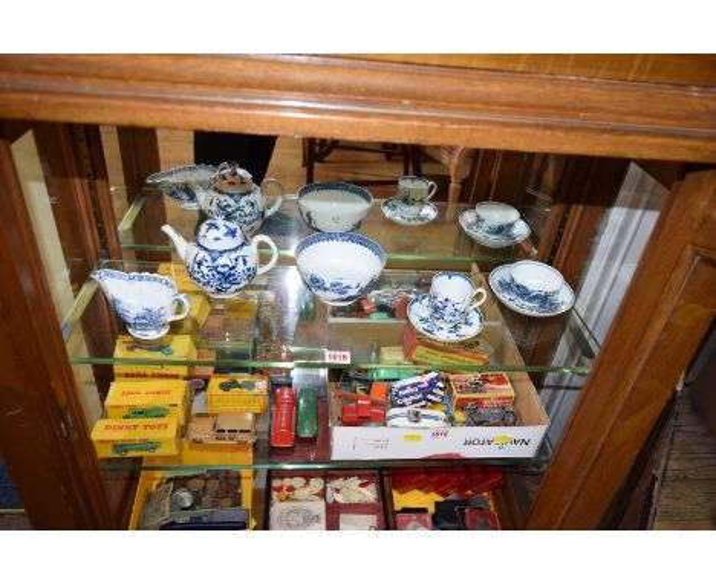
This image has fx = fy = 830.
Find the depth of the blue and white patterned bowl near (340, 266).
(A) 426.6 centimeters
(B) 221.6 centimeters
(C) 115.1 centimeters
=> (C)
Guess how far the blue and white saucer near (523, 306) is from the lens.
(A) 464.2 centimeters
(B) 117.4 centimeters
(C) 233.5 centimeters
=> (B)
Pixel (384, 324) is how far from the camera?
(A) 431.6 centimeters
(B) 116.0 centimeters
(C) 179.8 centimeters
(D) 278.5 centimeters
=> (B)
Estimate the distance between the camera and the blue and white porcelain teapot near (222, 257).
(A) 241.2 centimeters
(B) 160.5 centimeters
(C) 71.0 centimeters
(D) 106.8 centimeters
=> (D)
So how far away from us is the cardboard toy box near (445, 436) in this picture?
(A) 234.9 centimeters
(B) 114.6 centimeters
(C) 481.5 centimeters
=> (B)
how far between the blue and white patterned bowl near (340, 266) and the blue and white saucer near (523, 306)
(A) 2.9 centimeters
(B) 12.7 centimeters
(C) 26.6 centimeters
(D) 6.0 centimeters
=> (C)
Say which is more distant from the camera: pixel (510, 135) or pixel (81, 233).
(A) pixel (510, 135)
(B) pixel (81, 233)
=> (B)
Checking: how far is pixel (631, 184) from my camera right now?
(A) 111.9 centimeters
(B) 206.3 centimeters
(C) 701.3 centimeters
(D) 380.3 centimeters
=> (A)
